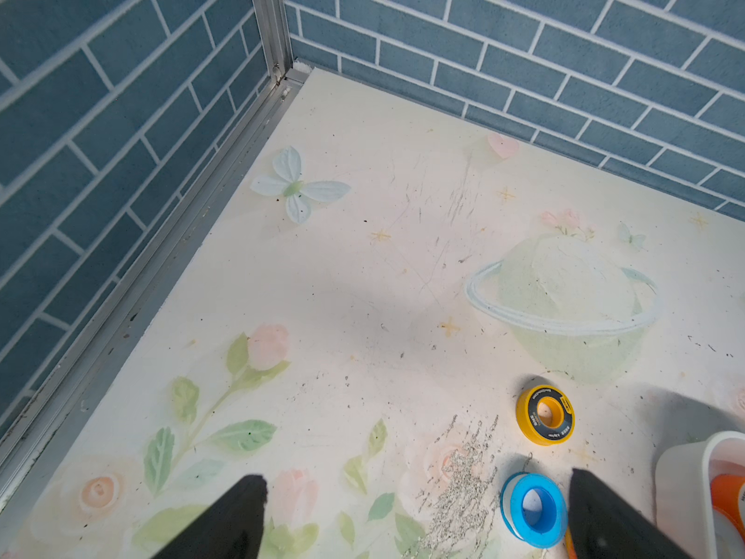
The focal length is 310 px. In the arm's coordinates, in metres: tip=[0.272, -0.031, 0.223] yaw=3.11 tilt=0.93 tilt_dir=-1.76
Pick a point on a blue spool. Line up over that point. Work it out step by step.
Blue spool: pixel (533, 508)
Going straight down, the gripper lands at: (368, 464)
Error right in the image: about 0.157 m
Error up in the image: about -0.037 m
Image right, in the arm's axes = (cos(yaw), sin(yaw)) = (cos(3.11), sin(3.11)) = (-1.000, 0.032)
Image up, in the arm's axes = (-sin(yaw), cos(yaw)) = (-0.032, -1.000)
Move = error right * image right + error up * image up = 0.157 * (-1.000, 0.032) + (-0.037) * (-0.032, -1.000) = (-0.156, 0.042) m
Target = tip + move = (0.272, -0.031) + (-0.156, 0.042) = (0.116, 0.011) m
Distance to move = sqrt((-0.156)^2 + 0.042^2) = 0.162 m
Already lined up (within 0.02 m)? 0.162 >= 0.02, so no
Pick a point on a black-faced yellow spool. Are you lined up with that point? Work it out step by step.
Black-faced yellow spool: pixel (545, 413)
Going straight down, the gripper lands at: (368, 464)
Error right in the image: about 0.183 m
Error up in the image: about 0.043 m
Image right, in the arm's axes = (cos(yaw), sin(yaw)) = (cos(3.11), sin(3.11)) = (-1.000, 0.032)
Image up, in the arm's axes = (-sin(yaw), cos(yaw)) = (-0.032, -1.000)
Move = error right * image right + error up * image up = 0.183 * (-1.000, 0.032) + 0.043 * (-0.032, -1.000) = (-0.184, -0.037) m
Target = tip + move = (0.272, -0.031) + (-0.184, -0.037) = (0.088, -0.068) m
Distance to move = sqrt((-0.184)^2 + (-0.037)^2) = 0.188 m
Lined up (within 0.02 m)? 0.188 >= 0.02, so no
